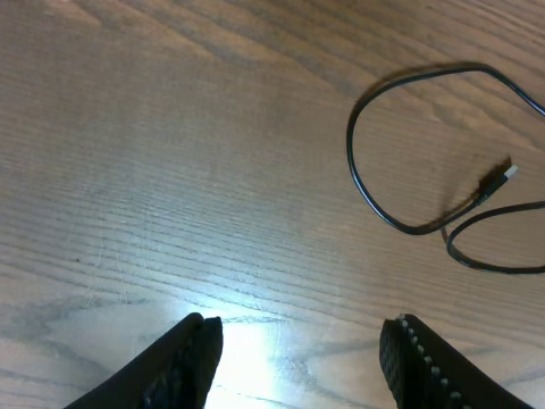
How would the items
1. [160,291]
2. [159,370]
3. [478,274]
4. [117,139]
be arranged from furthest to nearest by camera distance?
[478,274] > [160,291] > [117,139] > [159,370]

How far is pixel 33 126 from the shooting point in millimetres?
255

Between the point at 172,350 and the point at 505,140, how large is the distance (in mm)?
308

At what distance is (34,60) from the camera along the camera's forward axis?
248 millimetres

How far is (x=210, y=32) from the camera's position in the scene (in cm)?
25.3

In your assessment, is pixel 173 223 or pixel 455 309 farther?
pixel 455 309

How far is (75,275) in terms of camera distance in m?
0.28

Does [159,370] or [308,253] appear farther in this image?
[308,253]

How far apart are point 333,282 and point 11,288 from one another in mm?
233

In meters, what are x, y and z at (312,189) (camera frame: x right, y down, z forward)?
(0.031, -0.012, 0.279)

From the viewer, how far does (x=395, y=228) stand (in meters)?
0.29

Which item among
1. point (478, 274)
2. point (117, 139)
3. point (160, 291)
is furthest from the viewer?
point (478, 274)

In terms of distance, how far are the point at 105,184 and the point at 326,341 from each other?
0.21 meters

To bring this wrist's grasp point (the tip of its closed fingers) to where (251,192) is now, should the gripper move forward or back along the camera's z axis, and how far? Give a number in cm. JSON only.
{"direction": "forward", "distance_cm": 18.1}

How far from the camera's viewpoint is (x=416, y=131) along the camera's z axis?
277mm

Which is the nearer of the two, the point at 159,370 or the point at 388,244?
the point at 159,370

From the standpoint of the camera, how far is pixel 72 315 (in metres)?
0.28

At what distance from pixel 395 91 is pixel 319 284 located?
16.1 centimetres

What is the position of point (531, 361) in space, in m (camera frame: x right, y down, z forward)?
(0.247, 0.150, 0.328)

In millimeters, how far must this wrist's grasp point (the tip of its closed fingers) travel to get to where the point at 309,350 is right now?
228

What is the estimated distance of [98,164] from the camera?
0.26m

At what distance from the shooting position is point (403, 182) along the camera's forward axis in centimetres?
28.4

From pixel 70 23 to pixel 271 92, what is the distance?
135 millimetres

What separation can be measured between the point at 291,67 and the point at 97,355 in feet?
0.85

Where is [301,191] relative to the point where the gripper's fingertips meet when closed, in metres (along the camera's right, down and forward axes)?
(0.015, -0.044, 0.184)

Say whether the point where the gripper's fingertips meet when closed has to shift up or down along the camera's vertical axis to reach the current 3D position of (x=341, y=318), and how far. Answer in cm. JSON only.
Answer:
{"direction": "down", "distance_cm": 6.1}

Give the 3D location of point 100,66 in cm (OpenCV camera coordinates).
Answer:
(-11.2, -9.1, 25.1)
